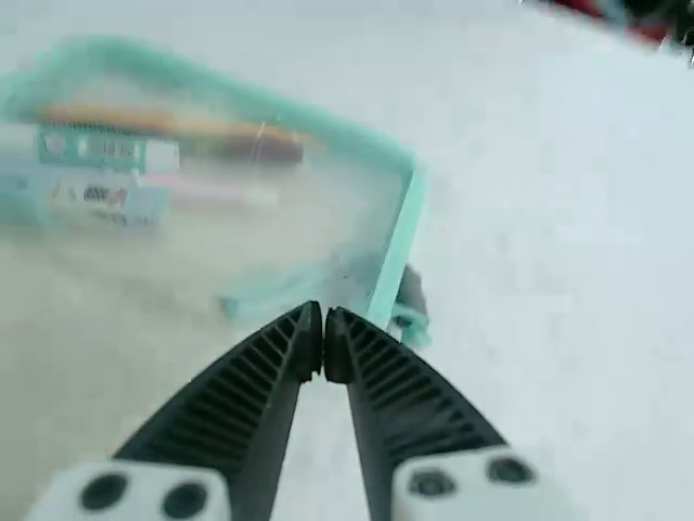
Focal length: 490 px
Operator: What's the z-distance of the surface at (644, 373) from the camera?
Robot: About 11.2 in.
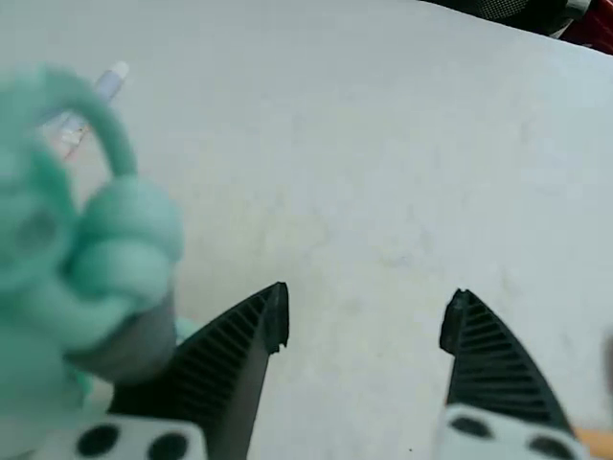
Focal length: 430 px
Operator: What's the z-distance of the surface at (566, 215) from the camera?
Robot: About 11.4 in.
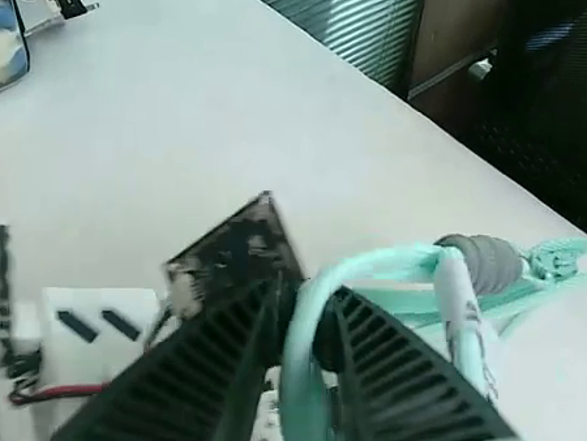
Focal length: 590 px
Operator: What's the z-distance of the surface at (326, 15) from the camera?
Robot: About 45.0 in.
